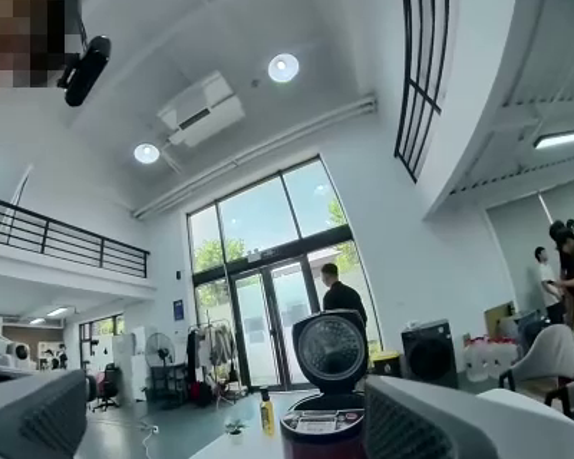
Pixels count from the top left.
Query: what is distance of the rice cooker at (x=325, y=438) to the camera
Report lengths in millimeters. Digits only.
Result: 337
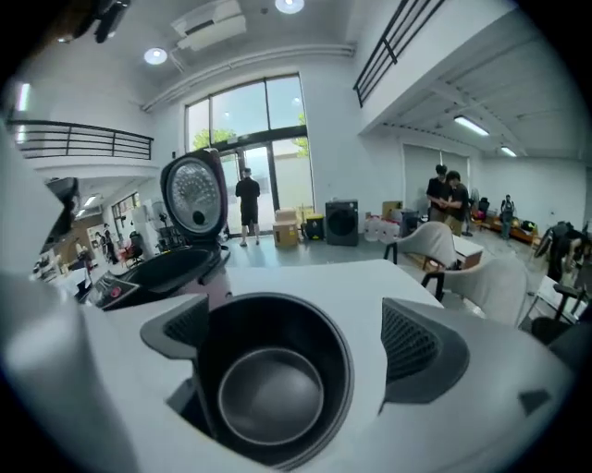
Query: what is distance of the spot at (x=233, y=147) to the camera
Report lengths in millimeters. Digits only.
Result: 3139
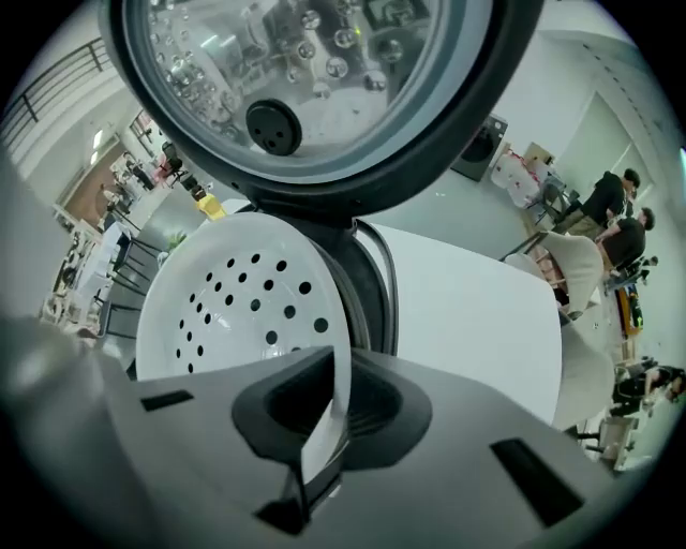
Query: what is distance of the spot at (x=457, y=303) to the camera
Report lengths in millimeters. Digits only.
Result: 293
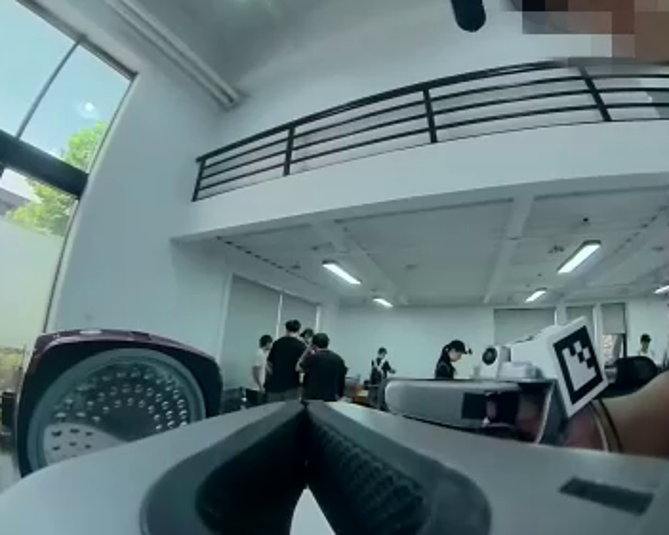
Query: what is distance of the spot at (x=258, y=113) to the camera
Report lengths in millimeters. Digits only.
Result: 3650
